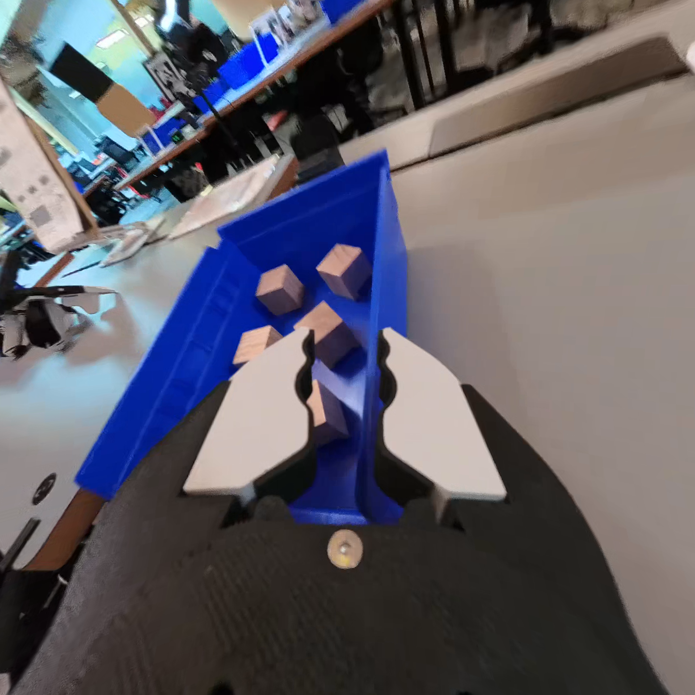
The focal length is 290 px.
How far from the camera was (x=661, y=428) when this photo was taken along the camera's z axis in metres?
0.158

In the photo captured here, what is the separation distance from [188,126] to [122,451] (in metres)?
2.604

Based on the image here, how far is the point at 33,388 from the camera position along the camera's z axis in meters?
0.559

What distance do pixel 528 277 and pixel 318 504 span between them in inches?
9.69

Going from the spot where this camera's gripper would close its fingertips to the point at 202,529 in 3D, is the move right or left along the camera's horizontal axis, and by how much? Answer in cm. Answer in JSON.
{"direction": "left", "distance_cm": 2.8}

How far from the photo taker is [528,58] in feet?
5.283

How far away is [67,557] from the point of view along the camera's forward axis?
0.301 meters

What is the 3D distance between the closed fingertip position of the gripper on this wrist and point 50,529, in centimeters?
38.4

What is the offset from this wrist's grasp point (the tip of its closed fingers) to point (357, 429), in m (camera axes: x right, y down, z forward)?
(0.008, 0.071, 0.084)

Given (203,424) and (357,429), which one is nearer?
(203,424)

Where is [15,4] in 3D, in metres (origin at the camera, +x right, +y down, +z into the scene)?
(-4.877, -5.031, 4.277)

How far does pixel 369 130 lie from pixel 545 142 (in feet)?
6.798

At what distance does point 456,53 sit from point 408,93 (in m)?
0.514

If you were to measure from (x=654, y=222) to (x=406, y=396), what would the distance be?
0.893 ft

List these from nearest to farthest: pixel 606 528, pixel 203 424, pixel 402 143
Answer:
pixel 203 424, pixel 606 528, pixel 402 143

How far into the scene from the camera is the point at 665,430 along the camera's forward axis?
0.157 metres

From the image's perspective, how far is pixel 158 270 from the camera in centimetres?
62.0

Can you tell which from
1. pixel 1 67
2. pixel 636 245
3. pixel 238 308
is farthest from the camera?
pixel 1 67

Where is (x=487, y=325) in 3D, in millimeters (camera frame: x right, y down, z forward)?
(113, -18, 236)

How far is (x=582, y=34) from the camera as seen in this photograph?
4.932 feet

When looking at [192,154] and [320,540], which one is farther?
[192,154]

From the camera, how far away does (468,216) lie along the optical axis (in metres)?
0.314

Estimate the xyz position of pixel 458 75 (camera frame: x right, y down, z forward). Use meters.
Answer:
(0.609, -1.494, 1.602)

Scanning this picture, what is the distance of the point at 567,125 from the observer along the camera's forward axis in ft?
1.055

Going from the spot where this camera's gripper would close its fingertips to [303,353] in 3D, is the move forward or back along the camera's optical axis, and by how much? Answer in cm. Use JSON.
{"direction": "back", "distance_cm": 3.7}

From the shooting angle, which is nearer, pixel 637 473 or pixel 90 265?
pixel 637 473

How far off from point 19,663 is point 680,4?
103.3 cm
